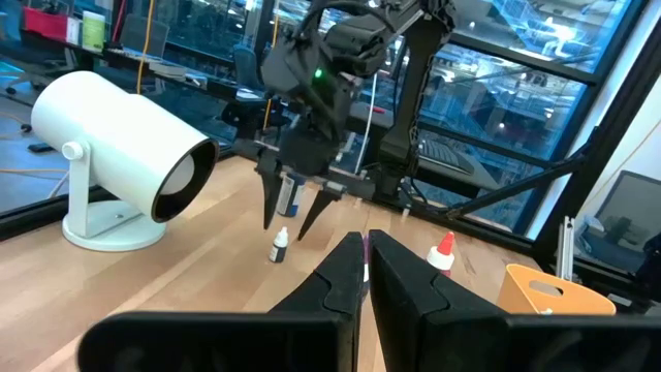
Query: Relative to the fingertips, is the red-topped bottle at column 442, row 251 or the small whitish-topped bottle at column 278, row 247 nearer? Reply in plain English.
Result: The nearer one: the red-topped bottle.
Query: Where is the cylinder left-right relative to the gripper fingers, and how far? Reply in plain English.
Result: Maybe 21 centimetres left.
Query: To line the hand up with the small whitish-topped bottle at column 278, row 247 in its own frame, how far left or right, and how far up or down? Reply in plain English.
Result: It's 8 centimetres left and 16 centimetres down.
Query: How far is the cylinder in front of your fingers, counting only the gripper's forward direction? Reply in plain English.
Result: The cylinder: 21 centimetres.
